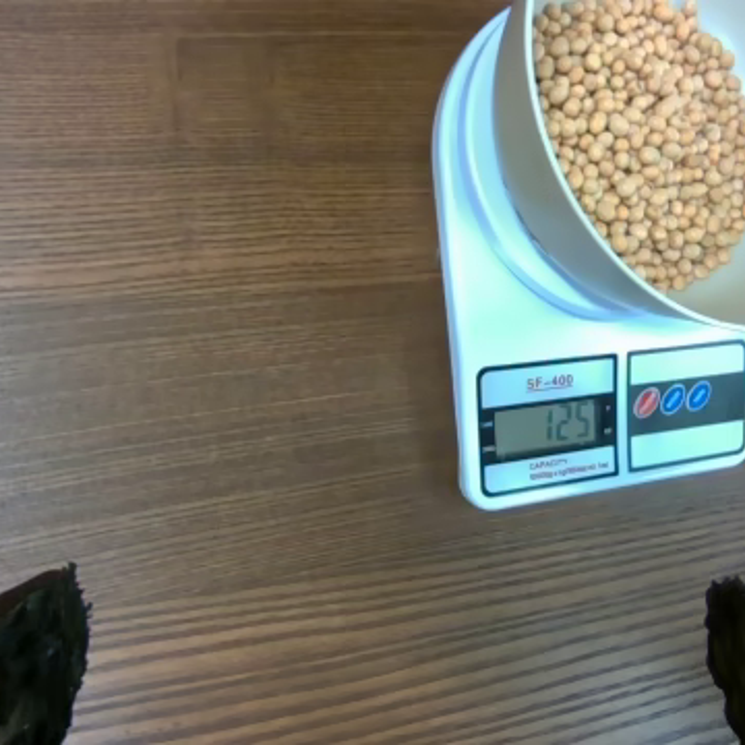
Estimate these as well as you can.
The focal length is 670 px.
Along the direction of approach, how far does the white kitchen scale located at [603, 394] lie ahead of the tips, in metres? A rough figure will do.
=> 0.19 metres.
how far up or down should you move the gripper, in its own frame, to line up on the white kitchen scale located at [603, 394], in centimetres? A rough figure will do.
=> Down by 7 centimetres.
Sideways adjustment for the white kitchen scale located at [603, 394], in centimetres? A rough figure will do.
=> Right by 8 centimetres.
